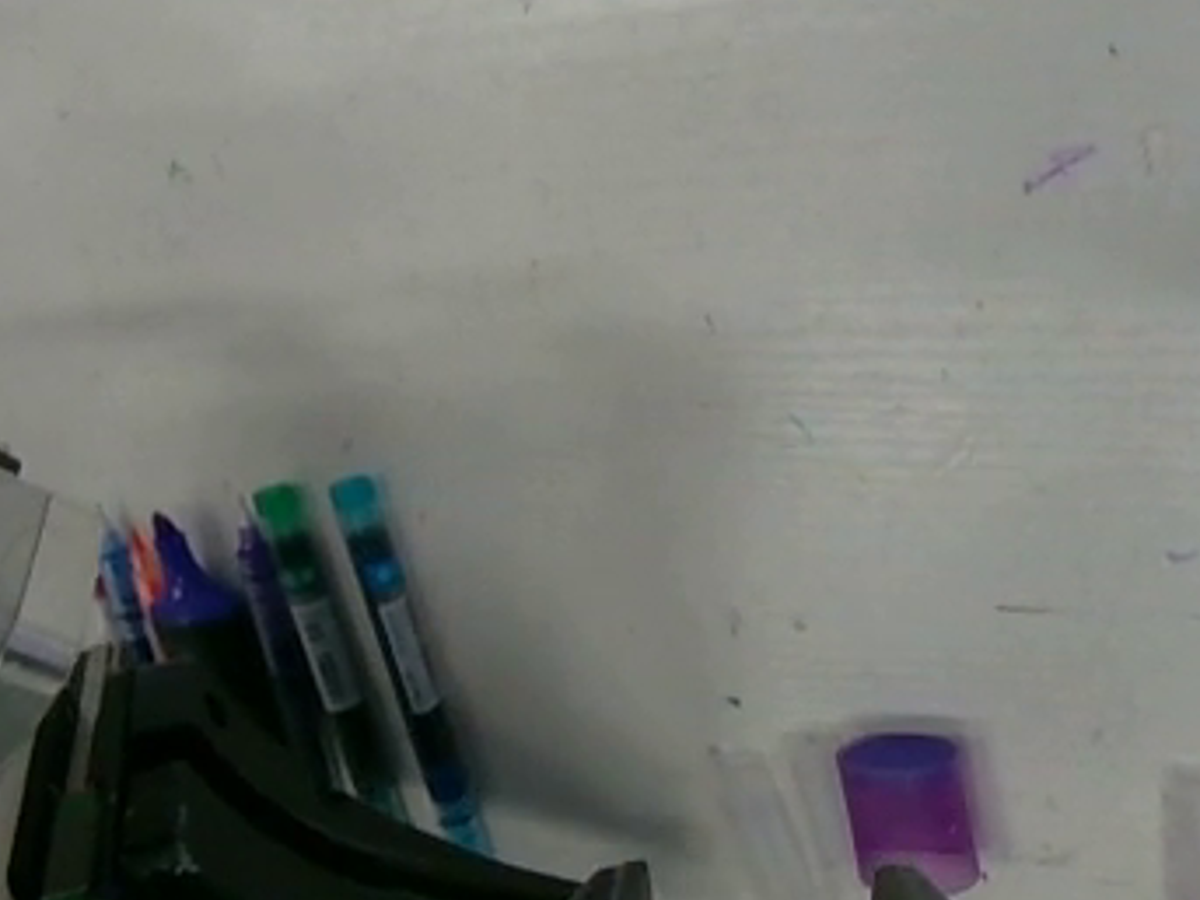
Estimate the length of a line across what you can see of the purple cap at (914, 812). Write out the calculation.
Real span ≈ 2.5 cm
Opposite edges: (851, 821), (966, 805)
Span in pixels = √((966 − 851)² + (821 − 805)²) = 116 px
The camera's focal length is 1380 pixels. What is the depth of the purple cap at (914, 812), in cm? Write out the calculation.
Distance from the camera = focal length × real span / span in pixels = 1380 × 2.5 / 116 = 29.7 cm
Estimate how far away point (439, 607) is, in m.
0.331
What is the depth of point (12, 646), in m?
0.188
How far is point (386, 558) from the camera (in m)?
0.327
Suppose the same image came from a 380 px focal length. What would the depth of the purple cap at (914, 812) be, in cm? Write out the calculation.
Distance from the camera = focal length × real span / span in pixels = 380 × 2.5 / 116 = 8.2 cm
